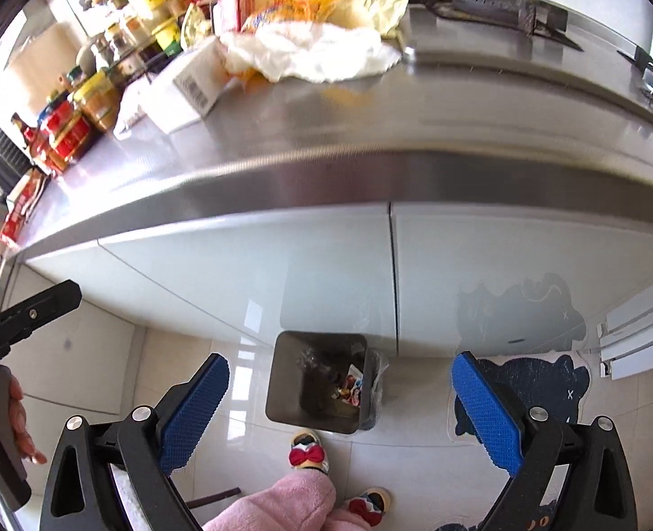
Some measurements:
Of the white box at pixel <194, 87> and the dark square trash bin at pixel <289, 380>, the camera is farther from the dark square trash bin.
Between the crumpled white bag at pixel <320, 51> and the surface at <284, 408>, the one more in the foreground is the crumpled white bag at pixel <320, 51>.
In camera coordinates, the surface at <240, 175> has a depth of 13.4 centimeters.
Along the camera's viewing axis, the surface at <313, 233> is 22.4 centimeters out.
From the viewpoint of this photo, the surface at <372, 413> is 54.1 centimeters away.
